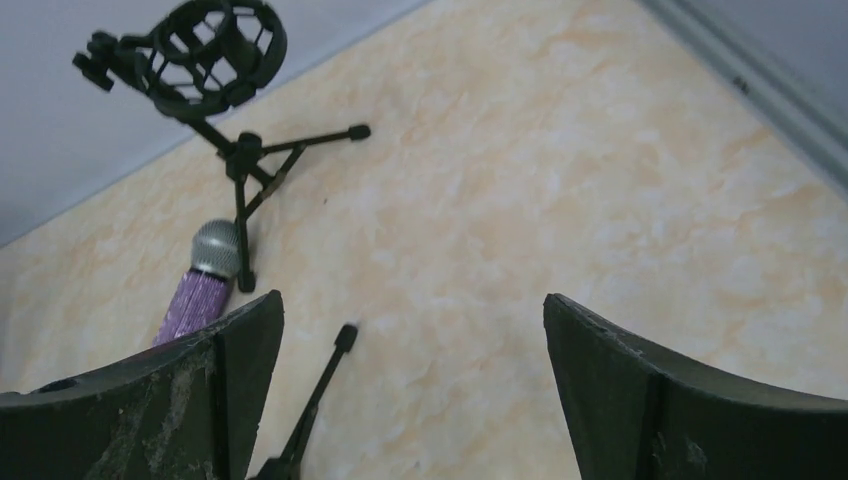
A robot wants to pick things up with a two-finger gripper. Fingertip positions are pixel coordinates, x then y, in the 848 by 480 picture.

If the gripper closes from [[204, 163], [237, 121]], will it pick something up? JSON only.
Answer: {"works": true}

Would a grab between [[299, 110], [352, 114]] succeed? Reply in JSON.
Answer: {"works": false, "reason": "misses"}

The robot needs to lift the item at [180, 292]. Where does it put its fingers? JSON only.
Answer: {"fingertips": [[200, 160], [238, 127]]}

